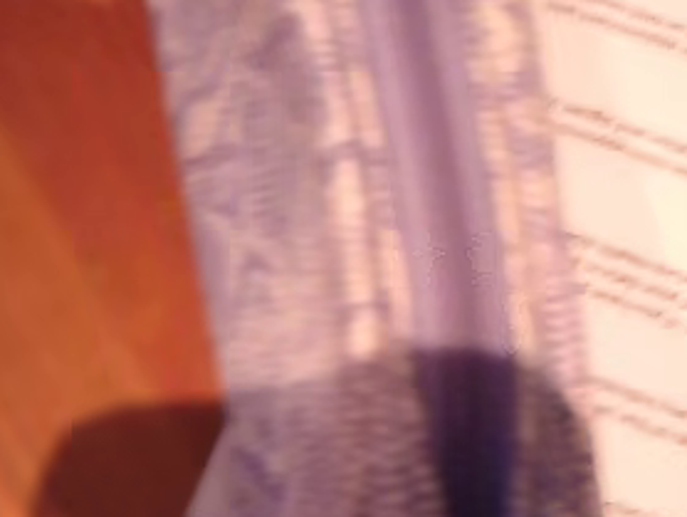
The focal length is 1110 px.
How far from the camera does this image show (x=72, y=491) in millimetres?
209

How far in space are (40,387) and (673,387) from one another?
0.395 ft

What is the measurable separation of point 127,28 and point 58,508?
100 mm

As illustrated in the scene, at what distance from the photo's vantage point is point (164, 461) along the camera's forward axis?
0.21 m

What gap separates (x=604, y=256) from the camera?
8.52 inches

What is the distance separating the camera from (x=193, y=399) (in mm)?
213

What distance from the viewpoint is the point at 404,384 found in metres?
0.13

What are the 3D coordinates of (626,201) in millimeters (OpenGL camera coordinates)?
(56, 11, -220)

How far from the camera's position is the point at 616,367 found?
0.685ft

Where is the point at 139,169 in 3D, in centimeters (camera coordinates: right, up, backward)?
(-4.1, 1.8, -23.0)

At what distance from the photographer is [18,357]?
219 millimetres

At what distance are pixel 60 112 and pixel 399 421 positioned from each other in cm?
13.4

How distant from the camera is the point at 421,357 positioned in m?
0.13

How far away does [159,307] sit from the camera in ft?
0.72

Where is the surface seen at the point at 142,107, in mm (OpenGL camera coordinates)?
(-41, 30, -234)
